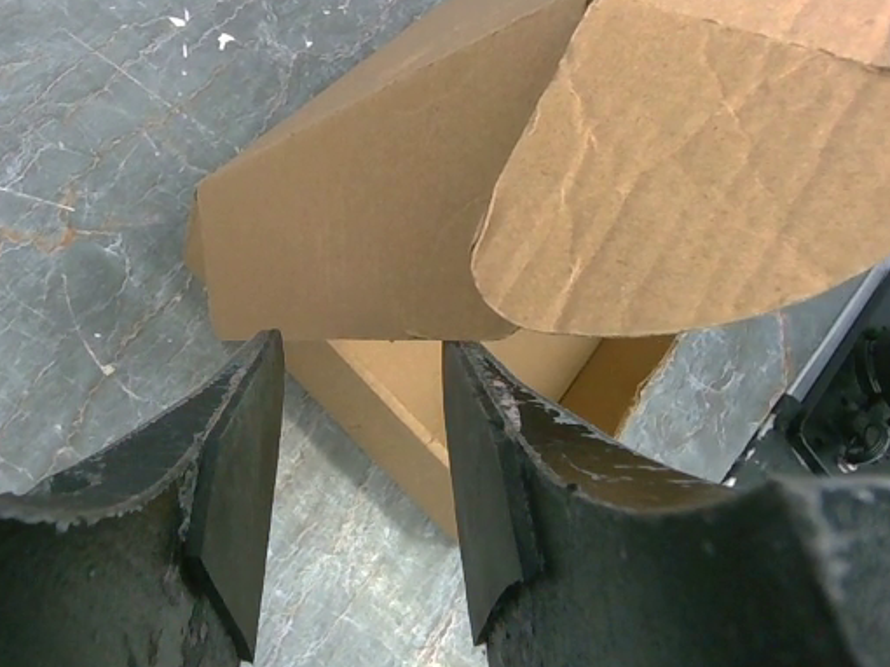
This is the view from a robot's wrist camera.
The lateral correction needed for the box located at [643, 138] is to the right.
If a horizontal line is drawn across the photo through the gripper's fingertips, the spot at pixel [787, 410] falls below it.
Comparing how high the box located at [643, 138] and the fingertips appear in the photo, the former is higher.
